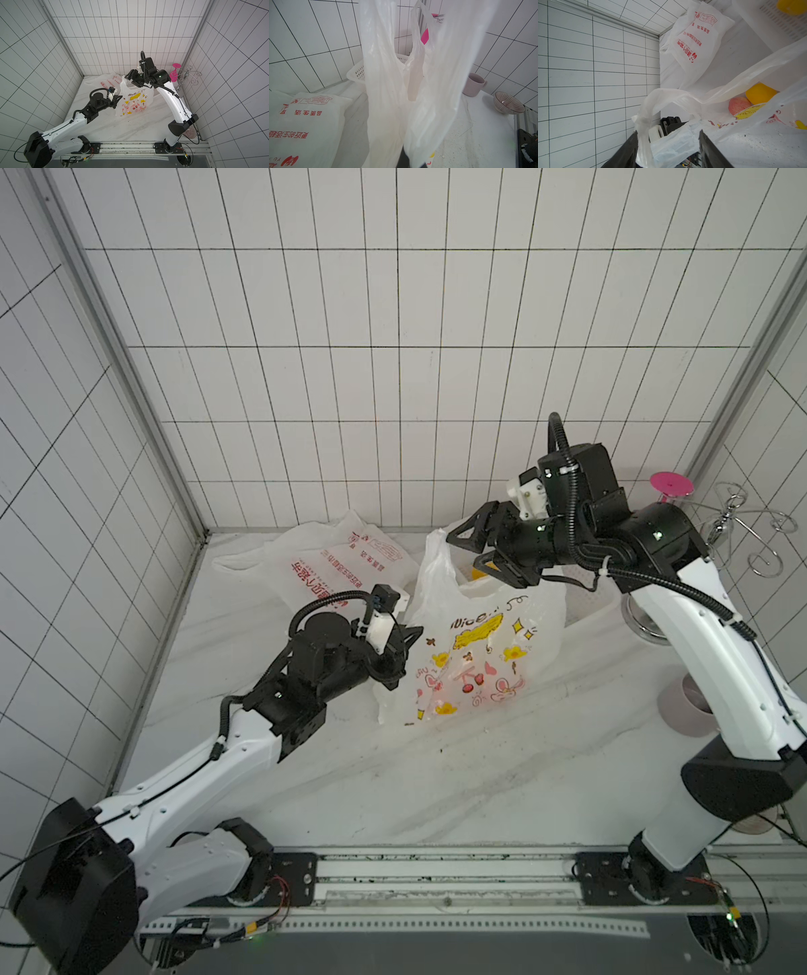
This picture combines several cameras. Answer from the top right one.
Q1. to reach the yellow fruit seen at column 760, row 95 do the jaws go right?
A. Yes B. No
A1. A

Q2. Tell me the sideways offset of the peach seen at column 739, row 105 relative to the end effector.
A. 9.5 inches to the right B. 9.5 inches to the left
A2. A

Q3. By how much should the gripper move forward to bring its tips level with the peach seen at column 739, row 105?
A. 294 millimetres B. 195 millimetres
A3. B

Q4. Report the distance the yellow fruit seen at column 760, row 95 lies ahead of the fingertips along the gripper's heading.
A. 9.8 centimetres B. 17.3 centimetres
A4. B

